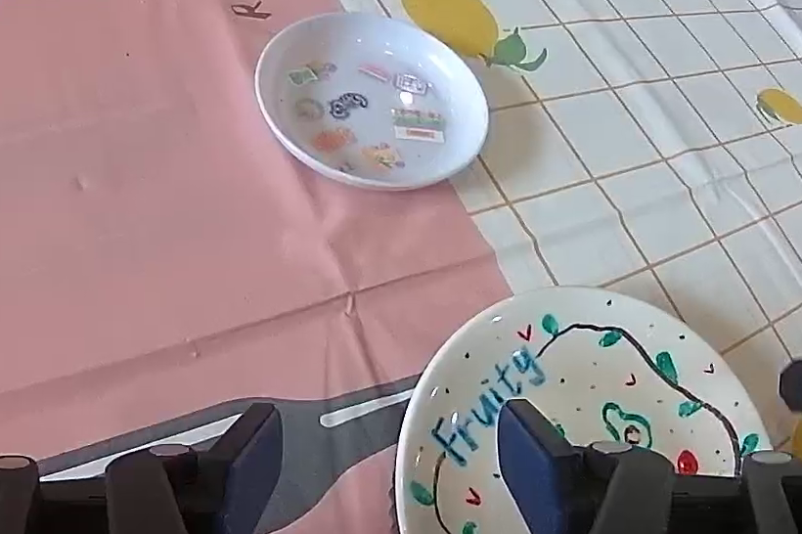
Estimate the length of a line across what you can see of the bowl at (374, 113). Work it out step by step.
Actual span ≈ 10.1 cm
Opposite edges: (254, 85), (489, 116)
Apparent span = √((489 − 254)² + (116 − 85)²) = 237 px
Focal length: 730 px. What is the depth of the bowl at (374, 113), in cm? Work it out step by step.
Distance = focal length × actual span ÷ apparent span = 730 × 10.1 ÷ 237 = 31.1 cm
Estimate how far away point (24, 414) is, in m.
0.210
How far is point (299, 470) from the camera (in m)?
0.224
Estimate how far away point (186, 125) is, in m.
0.287
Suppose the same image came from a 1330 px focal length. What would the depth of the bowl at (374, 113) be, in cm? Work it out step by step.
Distance = focal length × actual span ÷ apparent span = 1330 × 10.1 ÷ 237 = 56.7 cm
